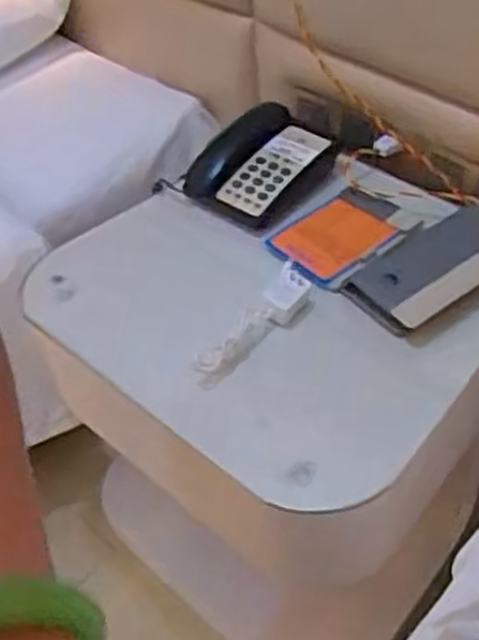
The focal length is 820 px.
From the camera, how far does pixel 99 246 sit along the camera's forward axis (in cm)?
121.4

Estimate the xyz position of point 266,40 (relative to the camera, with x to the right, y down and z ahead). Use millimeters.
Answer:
(45, -460, 1355)

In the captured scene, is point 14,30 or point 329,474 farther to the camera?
point 14,30

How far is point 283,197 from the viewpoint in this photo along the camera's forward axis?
1.196m

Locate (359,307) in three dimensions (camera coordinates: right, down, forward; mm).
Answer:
(154, -16, 1046)

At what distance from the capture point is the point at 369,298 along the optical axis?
1.050 meters

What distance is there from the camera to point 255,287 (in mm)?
1058

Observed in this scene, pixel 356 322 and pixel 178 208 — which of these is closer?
pixel 356 322

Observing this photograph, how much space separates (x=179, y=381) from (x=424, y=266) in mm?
353

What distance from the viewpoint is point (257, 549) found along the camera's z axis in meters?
1.028

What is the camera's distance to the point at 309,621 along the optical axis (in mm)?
1406

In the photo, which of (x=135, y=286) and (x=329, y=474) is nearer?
(x=329, y=474)

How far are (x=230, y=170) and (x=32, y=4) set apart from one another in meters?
0.725

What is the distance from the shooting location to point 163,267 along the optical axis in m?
1.151

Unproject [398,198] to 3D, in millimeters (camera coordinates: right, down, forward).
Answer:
(233, -178, 1192)

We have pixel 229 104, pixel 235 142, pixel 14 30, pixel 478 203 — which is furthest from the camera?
pixel 14 30

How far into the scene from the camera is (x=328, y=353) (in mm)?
1012

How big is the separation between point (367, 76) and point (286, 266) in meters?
0.370

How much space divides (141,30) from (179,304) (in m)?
0.722

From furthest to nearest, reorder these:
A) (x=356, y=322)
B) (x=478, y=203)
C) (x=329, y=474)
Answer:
1. (x=478, y=203)
2. (x=356, y=322)
3. (x=329, y=474)

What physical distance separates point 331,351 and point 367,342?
0.154ft

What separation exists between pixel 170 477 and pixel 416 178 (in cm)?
57.3

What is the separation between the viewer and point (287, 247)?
1.140m
